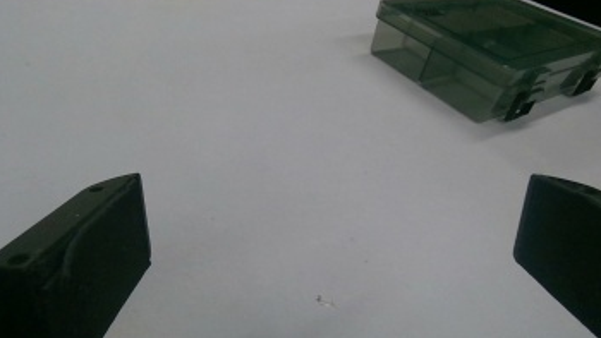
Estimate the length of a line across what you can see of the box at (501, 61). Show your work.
Actual span ≈ 20.7 cm
Edge pixels: (376, 14), (582, 92)
Span in pixels = √((582 − 376)² + (92 − 14)²) = 220 px
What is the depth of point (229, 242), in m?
0.167
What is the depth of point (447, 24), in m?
0.314
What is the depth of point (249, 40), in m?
0.328
